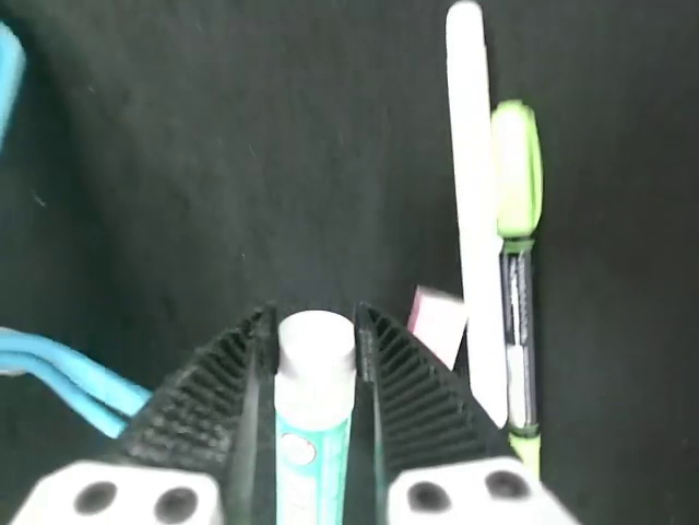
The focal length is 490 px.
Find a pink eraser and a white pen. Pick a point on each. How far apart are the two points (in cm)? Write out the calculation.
Pink eraser: pixel (438, 325), depth ≈ 16.8 cm
White pen: pixel (472, 197), depth ≈ 16.4 cm
Gap in the image plane ≈ 4.4 cm
Depth gap = 16.8 - 16.4 = 0.4 cm
Distance = √(gap in the image plane² + depth gap²) = √(4.4² + 0.4²) = 4.4 cm
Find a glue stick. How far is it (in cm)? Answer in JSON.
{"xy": [316, 383], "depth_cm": 12.5}
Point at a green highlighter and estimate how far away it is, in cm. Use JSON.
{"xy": [517, 251], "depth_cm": 16.2}
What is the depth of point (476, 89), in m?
0.162
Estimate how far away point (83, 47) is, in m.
0.173
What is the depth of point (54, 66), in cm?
17.4
